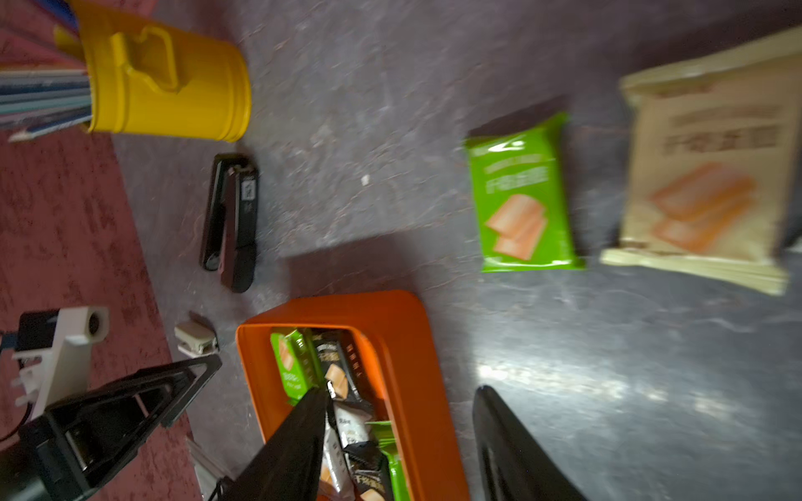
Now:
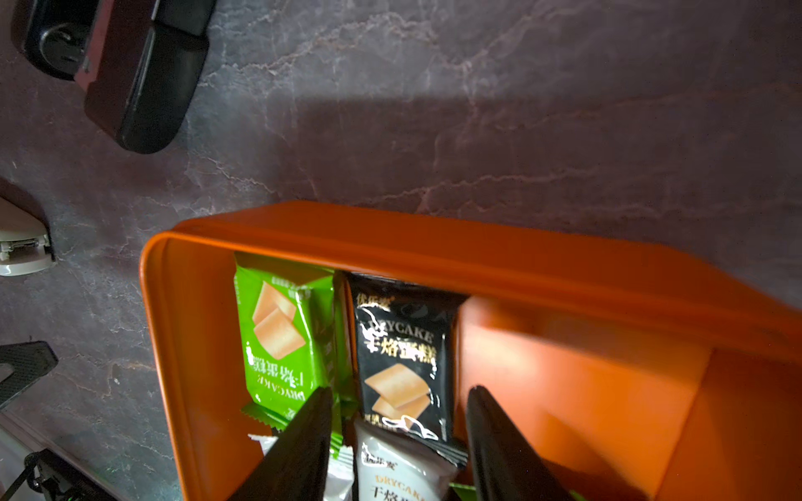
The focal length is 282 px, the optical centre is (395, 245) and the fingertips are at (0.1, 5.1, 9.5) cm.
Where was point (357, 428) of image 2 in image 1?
[333, 405]
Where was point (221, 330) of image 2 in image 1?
[270, 363]
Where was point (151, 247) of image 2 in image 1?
[238, 331]
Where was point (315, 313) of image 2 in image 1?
[295, 346]
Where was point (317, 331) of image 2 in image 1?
[298, 354]
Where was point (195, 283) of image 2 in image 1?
[256, 343]
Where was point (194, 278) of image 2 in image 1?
[256, 341]
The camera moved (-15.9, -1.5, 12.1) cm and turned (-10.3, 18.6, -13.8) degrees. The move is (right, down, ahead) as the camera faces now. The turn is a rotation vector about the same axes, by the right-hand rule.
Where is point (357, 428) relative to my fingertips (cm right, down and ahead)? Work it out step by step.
Match in image 1: (333, 405)
Lens distortion: small
Corrected for the turn = (333, 405) rotated by (10.3, -18.6, 13.8) degrees = (201, 331)
Shift in x = 201 − 357 = -156 px
Pixels from centre = 201 − 395 = -194 px
Depth = (focal length × move right − pixels from centre × move ahead) / shift = (282 × (-15.9) − (-194) × 12.1) / (-156) = (-4483.8 − (-2347.4)) / (-156) = -2136.4 / (-156) = 13.7 cm
Right of the camera ≈ -1.9 cm
Down from the camera ≈ 8.3 cm
Offset = (right, down, depth) − fingertips = (-1.9, 8.3, 13.7) − (0.1, 5.1, 9.5) = (-2.0, 3.2, 4.2) cm
Between the fingers? no
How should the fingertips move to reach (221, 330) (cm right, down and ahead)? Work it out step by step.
Match in image 1: (270, 363)
Lens distortion: small
Corrected for the turn = (270, 363) rotated by (10.3, -18.6, 13.8) degrees = (123, 277)
Shift in x = 123 − 221 = -98 px
Pixels from centre = 123 − 395 = -272 px
Depth = (focal length × move right − pixels from centre × move ahead) / shift = (282 × (-15.9) − (-272) × 12.1) / (-98) = (-4483.8 − (-3291.2)) / (-98) = -1192.6 / (-98) = 12.2 cm
Right of the camera ≈ -7.6 cm
Down from the camera ≈ 3.4 cm
Offset = (right, down, depth) − fingertips = (-7.6, 3.4, 12.2) − (0.1, 5.1, 9.5) = (-7.7, -1.7, 2.7) cm
Between the fingers? no
